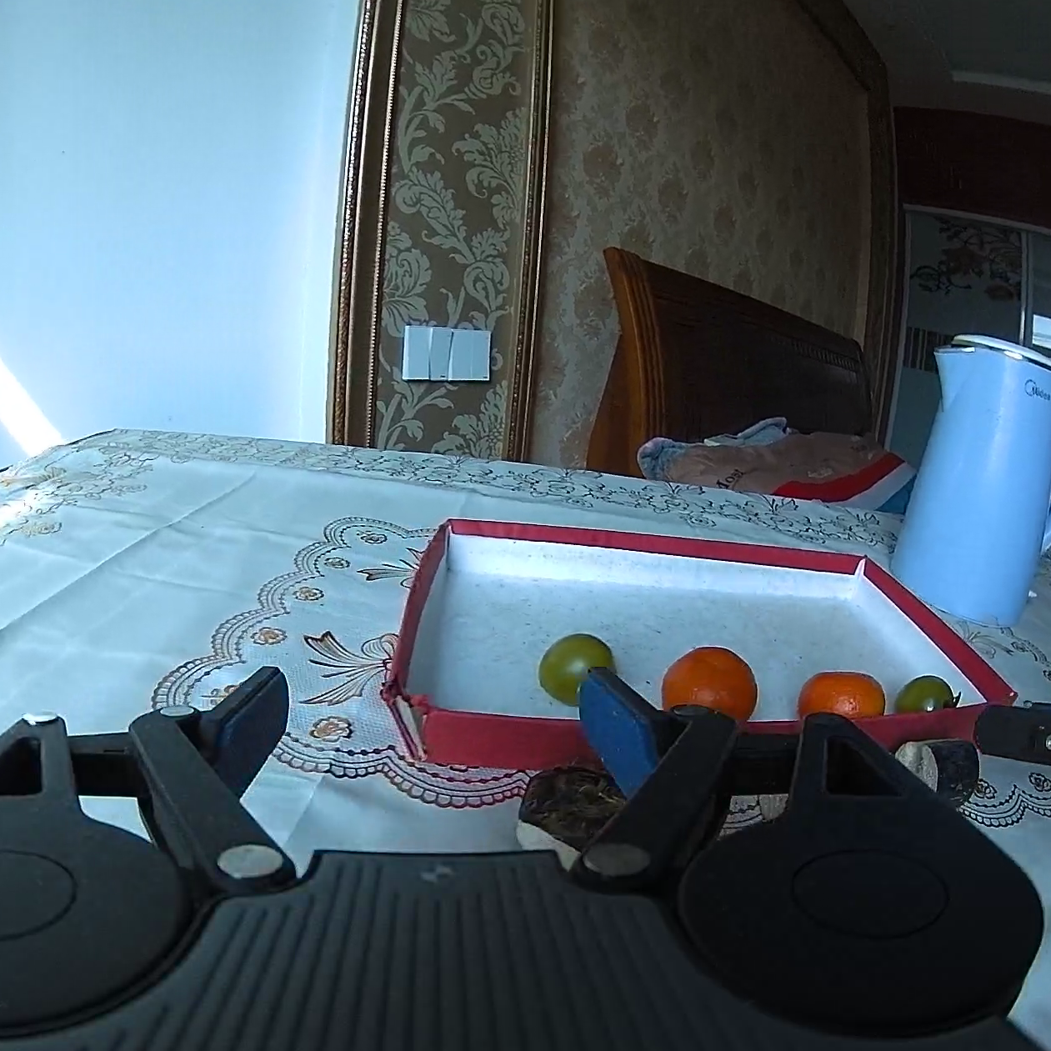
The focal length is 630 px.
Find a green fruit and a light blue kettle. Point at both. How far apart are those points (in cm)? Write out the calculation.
Green fruit: at (573, 656), depth ≈ 26.4 cm
Light blue kettle: at (967, 535), depth ≈ 37.6 cm
Difference in the image plane ≈ 38.3 cm
Depth difference = 37.6 - 26.4 = 11.2 cm
Straight-line distance = √(difference in the image plane² + depth difference²) = √(38.3² + 11.2²) = 39.9 cm
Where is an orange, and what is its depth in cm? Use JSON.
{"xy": [713, 678], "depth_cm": 24.2}
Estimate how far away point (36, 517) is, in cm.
43.3
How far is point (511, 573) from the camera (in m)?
0.399
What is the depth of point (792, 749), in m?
0.085
